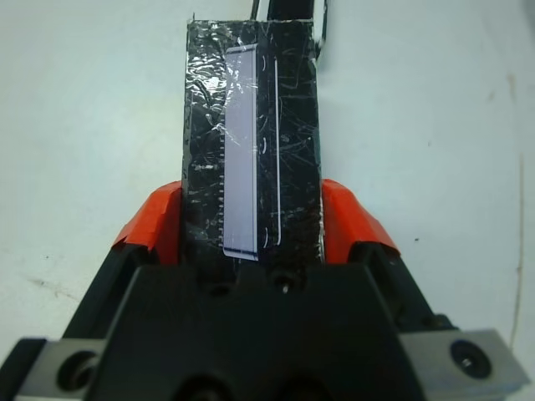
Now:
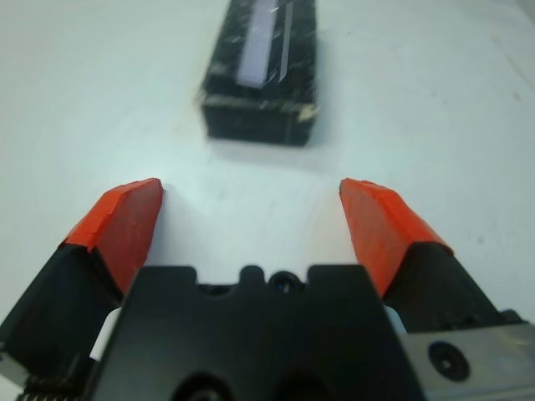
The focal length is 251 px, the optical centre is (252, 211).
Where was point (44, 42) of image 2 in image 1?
out of view
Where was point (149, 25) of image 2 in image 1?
out of view
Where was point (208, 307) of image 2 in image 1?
on the gripper
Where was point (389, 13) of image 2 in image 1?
out of view
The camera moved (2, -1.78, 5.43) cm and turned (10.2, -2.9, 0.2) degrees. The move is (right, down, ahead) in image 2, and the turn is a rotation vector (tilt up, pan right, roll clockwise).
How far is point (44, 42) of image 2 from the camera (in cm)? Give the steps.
Match in image 1: out of view, so can't triangulate
Estimated depth ~ 18.1 cm
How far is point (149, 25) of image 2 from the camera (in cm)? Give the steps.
Match in image 1: out of view, so can't triangulate
Estimated depth ~ 19.1 cm
